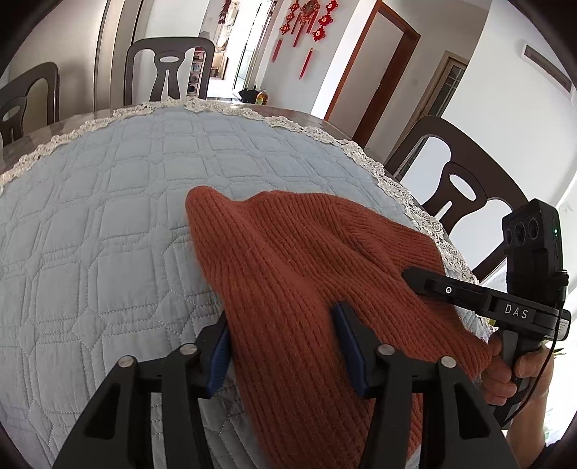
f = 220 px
(1) I'd like the distance from the camera to the pale blue quilted table cover at [108, 202]. Answer in millimeters.
Solution: Roughly 149 millimeters
(2) Judging from the image, how far is the surface at [388, 184] from the pale blue quilted table cover at [108, 202]? Answer in millimeters.
Solution: Roughly 402 millimeters
(3) What's the camera's distance to the surface at [263, 171]? Answer in millimeters.
Solution: Roughly 243 millimeters
(4) Between the surface at [291, 62] and the surface at [268, 72], which is nearer the lens?
Solution: The surface at [291, 62]
(5) Is distance camera to the surface at [294, 77] smaller than 950 millimeters? (yes/no)
Solution: No
(6) Is the surface at [329, 251] nearer to the camera than the surface at [462, 213], or the other way round?
Solution: The surface at [329, 251]
(7) Camera-to-surface at [388, 184] range? Answer in millimeters.
Solution: Roughly 353 millimeters
